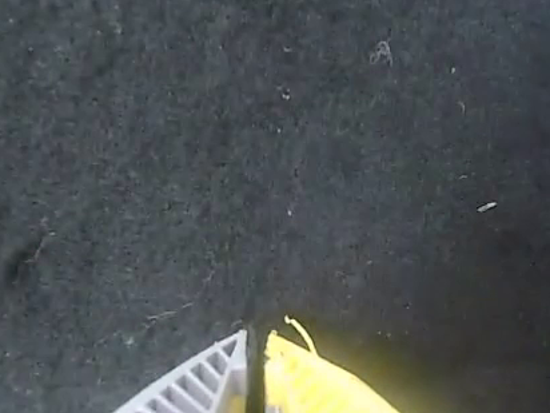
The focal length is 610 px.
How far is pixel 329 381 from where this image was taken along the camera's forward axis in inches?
4.35

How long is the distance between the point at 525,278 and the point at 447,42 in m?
0.057

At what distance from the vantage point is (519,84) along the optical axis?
137mm

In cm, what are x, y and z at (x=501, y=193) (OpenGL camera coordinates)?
(5.2, 0.3, -13.7)

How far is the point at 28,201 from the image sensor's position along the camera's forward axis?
140 mm

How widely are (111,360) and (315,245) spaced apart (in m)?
0.050

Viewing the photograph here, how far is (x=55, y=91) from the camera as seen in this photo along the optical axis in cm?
14.3

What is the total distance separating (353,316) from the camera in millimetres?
127

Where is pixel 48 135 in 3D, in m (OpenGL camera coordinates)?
(-0.051, 0.016, -0.142)

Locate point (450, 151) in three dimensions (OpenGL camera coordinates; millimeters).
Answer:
(40, 13, -138)

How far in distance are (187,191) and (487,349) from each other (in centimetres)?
7.6

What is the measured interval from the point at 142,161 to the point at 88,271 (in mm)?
28

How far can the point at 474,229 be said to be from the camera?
0.448 ft

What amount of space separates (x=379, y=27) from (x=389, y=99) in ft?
0.054

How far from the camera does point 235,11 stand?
0.143 m

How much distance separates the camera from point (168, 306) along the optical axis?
0.129 meters

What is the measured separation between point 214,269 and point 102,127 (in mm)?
42

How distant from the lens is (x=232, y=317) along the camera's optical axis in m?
0.128
